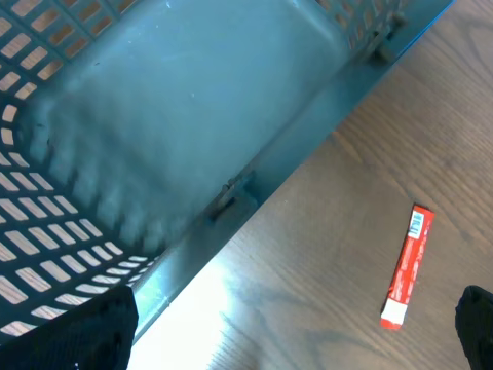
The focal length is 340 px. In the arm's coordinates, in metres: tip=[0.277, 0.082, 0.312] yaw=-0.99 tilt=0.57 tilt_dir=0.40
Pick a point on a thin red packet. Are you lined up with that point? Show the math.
Thin red packet: at (401, 288)
Going straight down, the gripper lands at: (262, 239)
Gap right in the image ≈ 0.178 m
Gap up in the image ≈ -0.061 m
Image right, in the arm's axes = (cos(yaw), sin(yaw)) = (cos(-0.99), sin(-0.99)) = (0.549, -0.836)
Image up, in the arm's axes = (-sin(yaw), cos(yaw)) = (0.836, 0.549)
Move = gap right × image right + gap up × image up = 0.178 × (0.549, -0.836) + (-0.061) × (0.836, 0.549) = (0.047, -0.182) m
Goal = tip + move = (0.277, 0.082) + (0.047, -0.182) = (0.324, -0.100) m
Distance to move = √(0.047² + (-0.182)²) = 0.188 m
Lined up (within 0.02 m)? 0.188 ≥ 0.02, so no
